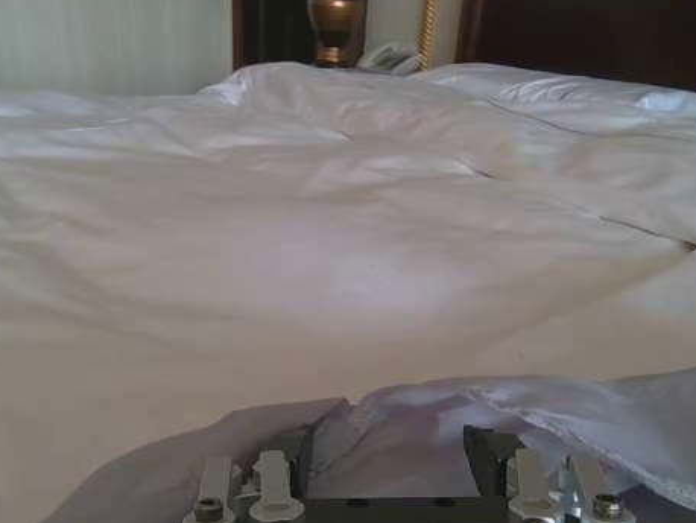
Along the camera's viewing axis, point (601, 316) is forty centimetres out.
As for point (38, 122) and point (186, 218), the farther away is point (38, 122).
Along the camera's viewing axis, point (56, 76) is three hundred four centimetres out.
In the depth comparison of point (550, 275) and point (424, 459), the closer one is point (424, 459).
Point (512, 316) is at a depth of forty-one centimetres.
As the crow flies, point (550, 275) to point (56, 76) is three hundred sixteen centimetres.
